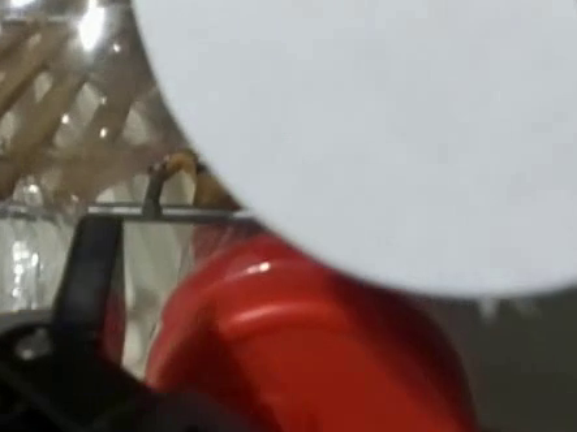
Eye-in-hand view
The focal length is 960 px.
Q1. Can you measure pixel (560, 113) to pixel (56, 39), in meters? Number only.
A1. 0.115

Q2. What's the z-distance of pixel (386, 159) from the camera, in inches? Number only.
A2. 4.1

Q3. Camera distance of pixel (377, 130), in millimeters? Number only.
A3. 104

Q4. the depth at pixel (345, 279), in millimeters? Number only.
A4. 181

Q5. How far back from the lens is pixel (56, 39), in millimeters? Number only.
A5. 180

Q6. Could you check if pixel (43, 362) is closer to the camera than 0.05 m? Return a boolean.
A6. False

